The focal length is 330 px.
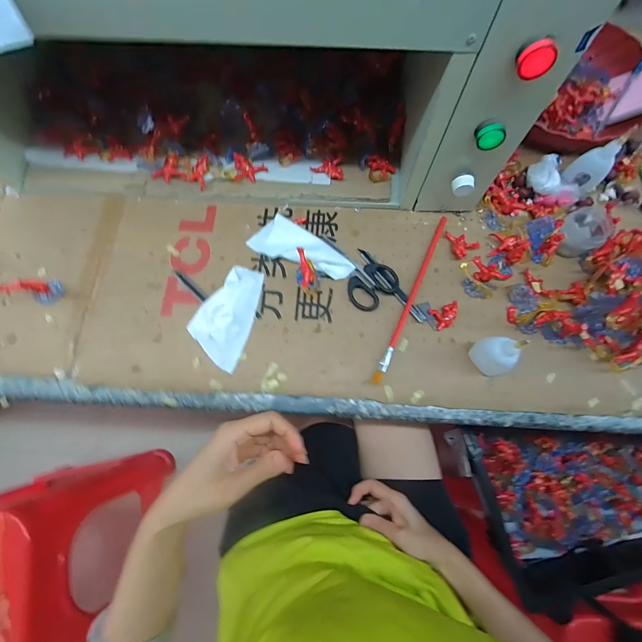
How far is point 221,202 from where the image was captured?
0.489 meters

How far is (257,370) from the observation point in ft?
1.376

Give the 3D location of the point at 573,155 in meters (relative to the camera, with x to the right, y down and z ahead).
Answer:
(0.360, -0.234, 0.480)

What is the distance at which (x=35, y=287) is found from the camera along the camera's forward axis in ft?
1.351

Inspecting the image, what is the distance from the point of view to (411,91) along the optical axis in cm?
46.8

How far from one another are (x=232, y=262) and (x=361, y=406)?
0.858ft

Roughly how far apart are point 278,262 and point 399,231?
0.587ft

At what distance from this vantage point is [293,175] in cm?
48.6

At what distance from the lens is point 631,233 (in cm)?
45.9

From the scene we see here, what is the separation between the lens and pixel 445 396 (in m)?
0.416

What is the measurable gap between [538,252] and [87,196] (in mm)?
656

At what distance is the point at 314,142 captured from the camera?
48.7cm

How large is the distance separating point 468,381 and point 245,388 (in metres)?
0.285

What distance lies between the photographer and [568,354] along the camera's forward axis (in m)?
0.420

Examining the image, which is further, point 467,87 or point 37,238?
point 37,238

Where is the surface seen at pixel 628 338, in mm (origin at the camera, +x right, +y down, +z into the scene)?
(383, 22, 413)

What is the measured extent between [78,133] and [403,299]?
520 millimetres

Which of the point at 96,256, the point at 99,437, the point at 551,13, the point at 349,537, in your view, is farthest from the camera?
the point at 99,437

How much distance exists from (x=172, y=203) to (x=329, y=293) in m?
0.270

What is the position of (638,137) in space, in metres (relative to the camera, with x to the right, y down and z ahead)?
(0.491, -0.282, 0.521)

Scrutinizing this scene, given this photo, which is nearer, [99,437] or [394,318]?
[394,318]

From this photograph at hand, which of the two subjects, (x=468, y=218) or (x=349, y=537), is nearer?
(x=349, y=537)

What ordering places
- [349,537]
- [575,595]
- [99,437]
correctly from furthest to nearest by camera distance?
[99,437], [575,595], [349,537]
